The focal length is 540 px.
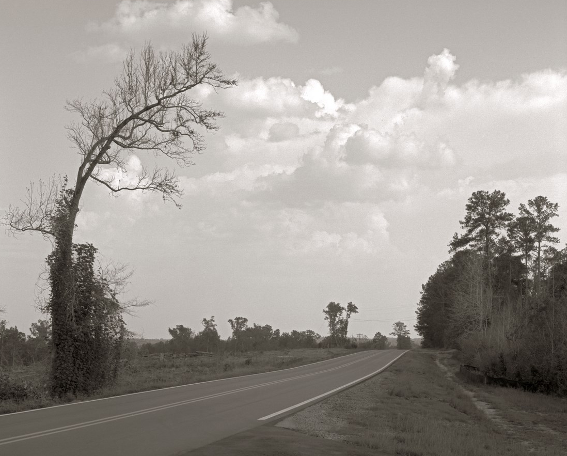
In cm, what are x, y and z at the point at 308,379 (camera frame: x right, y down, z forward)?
(130, 803, 2854)

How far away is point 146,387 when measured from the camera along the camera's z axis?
20.8m

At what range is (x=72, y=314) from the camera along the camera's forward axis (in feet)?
62.3

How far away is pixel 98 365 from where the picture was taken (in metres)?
19.3

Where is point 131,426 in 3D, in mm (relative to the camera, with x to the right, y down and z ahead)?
(-3193, 4186, 11289)

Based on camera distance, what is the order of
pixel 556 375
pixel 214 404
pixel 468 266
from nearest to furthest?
pixel 214 404
pixel 556 375
pixel 468 266

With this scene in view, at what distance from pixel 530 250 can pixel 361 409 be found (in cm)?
5282

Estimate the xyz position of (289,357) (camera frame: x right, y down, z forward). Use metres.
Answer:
(0.72, 14.51, 60.18)

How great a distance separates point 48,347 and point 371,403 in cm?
1137

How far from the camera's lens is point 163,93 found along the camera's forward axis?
22431mm

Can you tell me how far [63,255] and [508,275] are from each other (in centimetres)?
5416

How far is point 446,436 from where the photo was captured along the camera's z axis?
12349 mm

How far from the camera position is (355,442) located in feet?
35.5

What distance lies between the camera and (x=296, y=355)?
71.5 metres

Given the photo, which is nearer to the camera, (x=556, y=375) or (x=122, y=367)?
(x=122, y=367)

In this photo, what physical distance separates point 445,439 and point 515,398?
15935 mm

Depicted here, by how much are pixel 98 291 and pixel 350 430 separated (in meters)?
11.7

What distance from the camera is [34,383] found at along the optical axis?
1796 cm

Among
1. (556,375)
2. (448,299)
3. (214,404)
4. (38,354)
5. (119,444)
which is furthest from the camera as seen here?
(448,299)

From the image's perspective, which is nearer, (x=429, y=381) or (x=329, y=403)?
(x=329, y=403)

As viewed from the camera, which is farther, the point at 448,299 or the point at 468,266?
the point at 448,299

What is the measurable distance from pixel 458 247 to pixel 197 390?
47.9m

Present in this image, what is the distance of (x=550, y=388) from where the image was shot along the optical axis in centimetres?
2665
